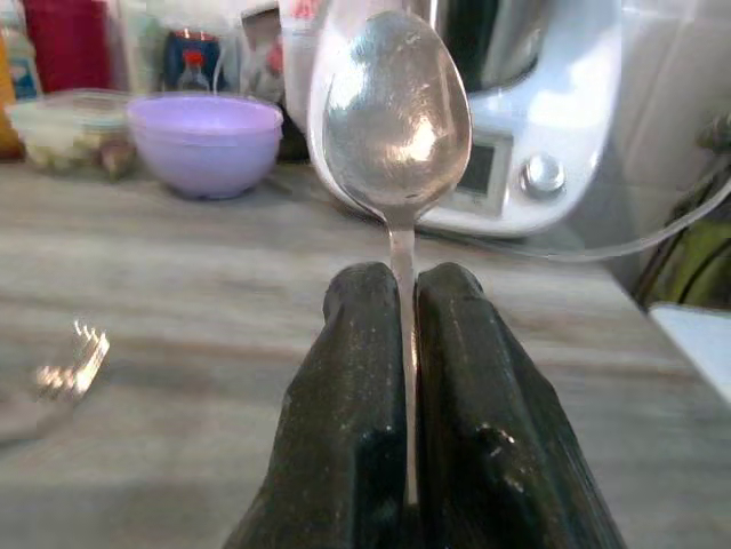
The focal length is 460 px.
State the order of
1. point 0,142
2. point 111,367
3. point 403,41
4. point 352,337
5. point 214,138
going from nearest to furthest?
1. point 352,337
2. point 403,41
3. point 111,367
4. point 214,138
5. point 0,142

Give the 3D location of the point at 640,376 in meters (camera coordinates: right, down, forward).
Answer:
(0.159, 0.063, 0.265)

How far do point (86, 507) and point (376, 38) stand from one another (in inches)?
7.03

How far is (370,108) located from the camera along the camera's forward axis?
124 millimetres

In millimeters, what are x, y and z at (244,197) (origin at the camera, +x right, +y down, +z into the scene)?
(-119, -71, 459)

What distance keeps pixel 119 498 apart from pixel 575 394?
215 mm

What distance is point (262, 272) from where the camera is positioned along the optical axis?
0.324 metres

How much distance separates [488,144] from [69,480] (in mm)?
380

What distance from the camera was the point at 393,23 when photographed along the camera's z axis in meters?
0.127

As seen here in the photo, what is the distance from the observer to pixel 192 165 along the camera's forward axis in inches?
15.77

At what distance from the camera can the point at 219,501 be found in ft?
0.541

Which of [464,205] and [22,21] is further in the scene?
[22,21]

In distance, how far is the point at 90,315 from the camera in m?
0.256

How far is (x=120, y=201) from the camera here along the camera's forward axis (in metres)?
0.416

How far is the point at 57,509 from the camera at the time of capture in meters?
0.156

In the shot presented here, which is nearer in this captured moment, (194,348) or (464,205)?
(194,348)

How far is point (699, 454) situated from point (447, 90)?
0.687 ft

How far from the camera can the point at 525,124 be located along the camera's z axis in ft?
1.362

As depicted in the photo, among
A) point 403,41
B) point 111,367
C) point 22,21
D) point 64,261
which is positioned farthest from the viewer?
point 22,21

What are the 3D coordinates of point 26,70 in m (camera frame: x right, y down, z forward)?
(-0.387, -0.226, 0.528)

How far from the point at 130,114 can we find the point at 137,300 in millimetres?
216

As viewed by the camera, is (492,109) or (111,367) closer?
(111,367)

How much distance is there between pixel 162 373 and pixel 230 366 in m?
0.031
